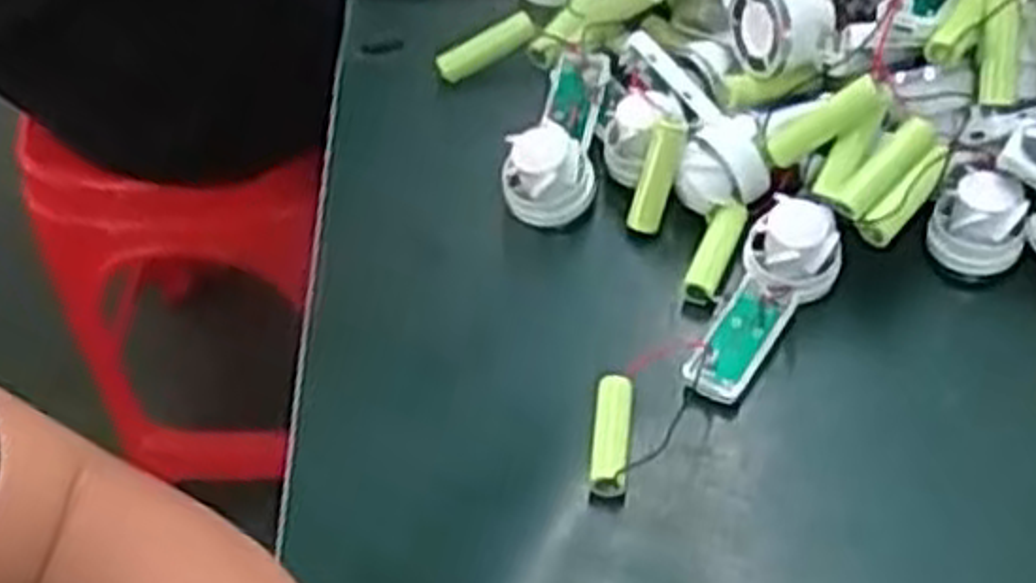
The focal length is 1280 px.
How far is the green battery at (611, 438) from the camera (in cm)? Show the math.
Opposite edges: (617, 374), (606, 503)
Real size ≈ 5.1 cm
Apparent size = sqrt((617 - 606)^2 + (503 - 374)^2) = 129 px
Depth = focal length * real size / apparent size = 1280 * 5.1 / 129 = 50.6 cm
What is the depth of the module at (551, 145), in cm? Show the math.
Opposite edges: (565, 52), (542, 231)
Real size ≈ 8.5 cm
Apparent size = sqrt((565 - 542)^2 + (231 - 52)^2) = 180 px
Depth = focal length * real size / apparent size = 1280 * 8.5 / 180 = 60.4 cm
